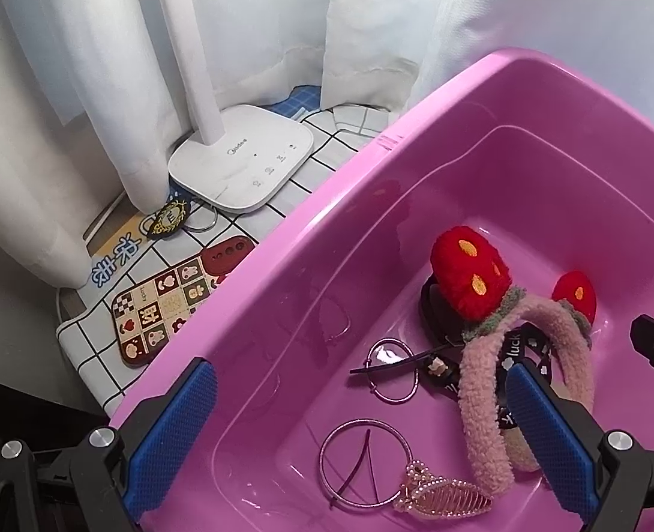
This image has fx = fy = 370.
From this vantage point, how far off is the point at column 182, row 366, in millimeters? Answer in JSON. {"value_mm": 113}
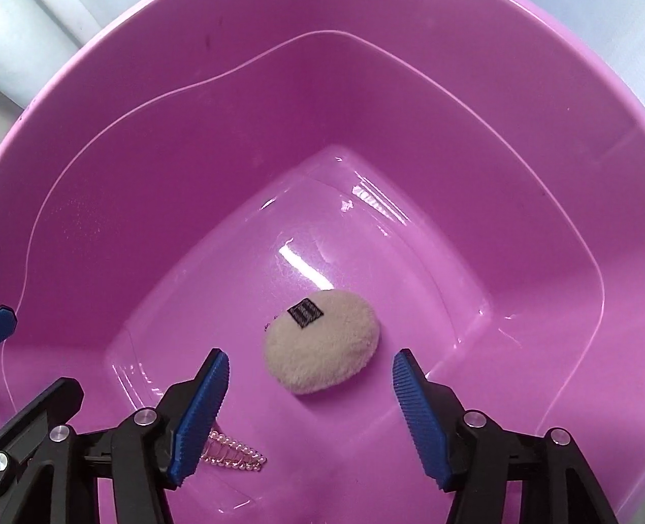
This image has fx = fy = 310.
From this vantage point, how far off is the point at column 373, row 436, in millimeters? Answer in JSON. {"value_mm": 204}
